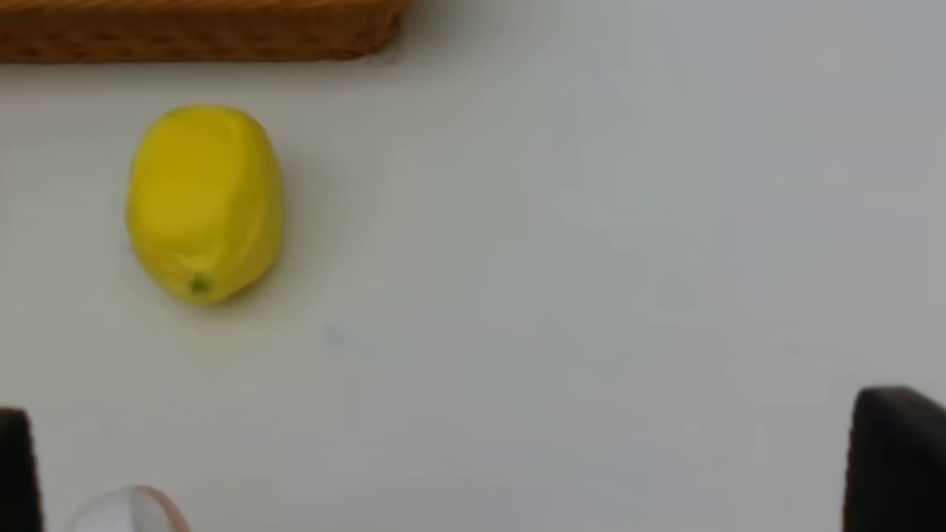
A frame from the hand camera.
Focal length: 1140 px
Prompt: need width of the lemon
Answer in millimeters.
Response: about 59 millimetres

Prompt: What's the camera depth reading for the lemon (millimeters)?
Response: about 423 millimetres

